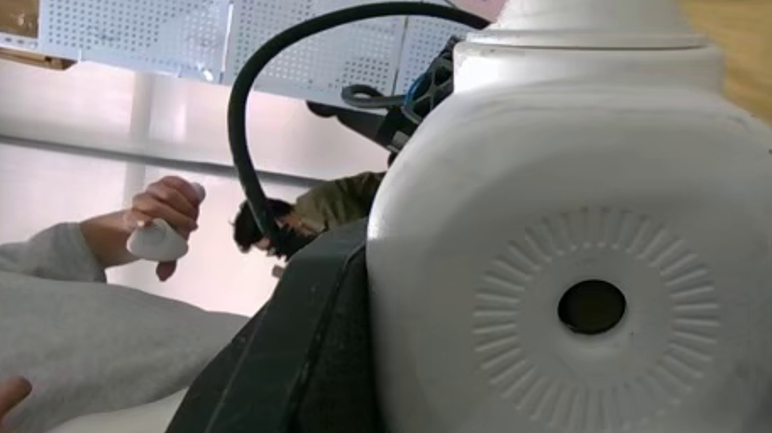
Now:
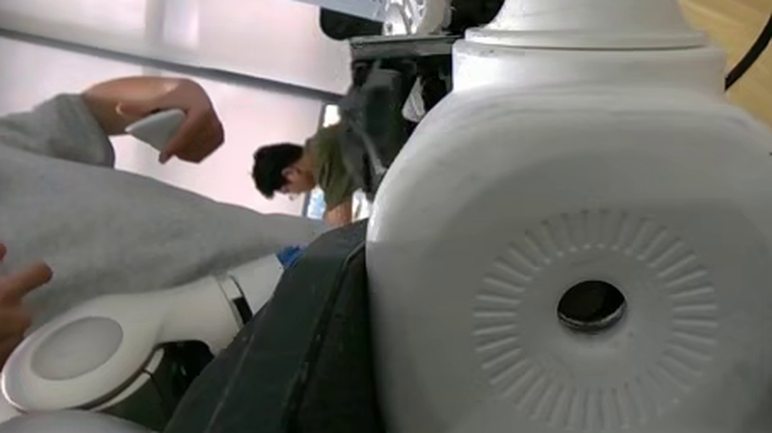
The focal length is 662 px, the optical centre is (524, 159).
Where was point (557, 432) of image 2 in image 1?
moved
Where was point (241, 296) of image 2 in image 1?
hidden
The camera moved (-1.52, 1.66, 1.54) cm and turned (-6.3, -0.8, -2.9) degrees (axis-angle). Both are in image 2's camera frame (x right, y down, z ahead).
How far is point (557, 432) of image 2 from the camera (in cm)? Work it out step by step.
In image 1: it moved, so can't triangulate
Depth by eye ≈ 8.4 cm
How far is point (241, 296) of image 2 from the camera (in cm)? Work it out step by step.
In image 1: hidden, so can't triangulate
Depth by eye ≈ 36.3 cm
